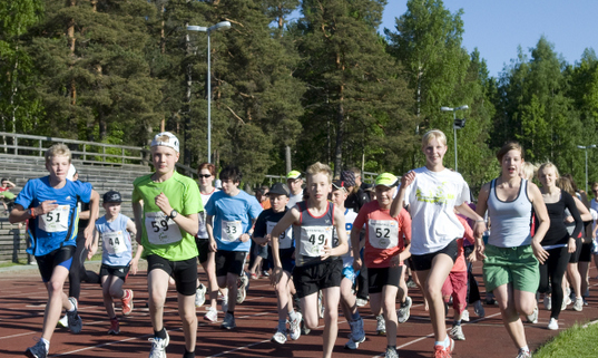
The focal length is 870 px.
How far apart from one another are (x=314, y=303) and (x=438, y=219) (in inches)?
53.2

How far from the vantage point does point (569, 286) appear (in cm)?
1413

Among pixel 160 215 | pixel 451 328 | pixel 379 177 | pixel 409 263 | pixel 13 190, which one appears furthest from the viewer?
pixel 13 190

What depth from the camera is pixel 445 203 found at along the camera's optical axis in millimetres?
7767

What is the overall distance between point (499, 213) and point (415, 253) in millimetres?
812

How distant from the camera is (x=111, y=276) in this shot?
10.7 meters

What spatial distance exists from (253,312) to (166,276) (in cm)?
595

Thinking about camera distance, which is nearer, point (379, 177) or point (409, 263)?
point (379, 177)

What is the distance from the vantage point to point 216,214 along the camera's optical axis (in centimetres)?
1083

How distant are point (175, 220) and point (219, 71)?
3966 cm

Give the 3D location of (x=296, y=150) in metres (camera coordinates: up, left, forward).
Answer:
(2.20, 0.18, 66.56)

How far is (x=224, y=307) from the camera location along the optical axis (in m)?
12.3

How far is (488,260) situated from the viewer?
784 cm

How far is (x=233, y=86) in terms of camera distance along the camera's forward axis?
47.0 meters

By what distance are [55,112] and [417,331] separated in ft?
120

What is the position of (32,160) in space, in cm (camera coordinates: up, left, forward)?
(79, 1099, 3550)

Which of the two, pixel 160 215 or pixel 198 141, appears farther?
pixel 198 141

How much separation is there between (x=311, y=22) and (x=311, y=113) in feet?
20.7

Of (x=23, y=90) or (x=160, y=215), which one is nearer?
(x=160, y=215)

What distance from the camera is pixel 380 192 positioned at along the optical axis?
8.89 meters

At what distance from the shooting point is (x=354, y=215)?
1123 centimetres

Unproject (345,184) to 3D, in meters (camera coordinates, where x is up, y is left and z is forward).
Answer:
(-0.08, -0.65, 12.21)

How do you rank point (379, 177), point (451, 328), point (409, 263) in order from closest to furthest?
point (379, 177) → point (451, 328) → point (409, 263)
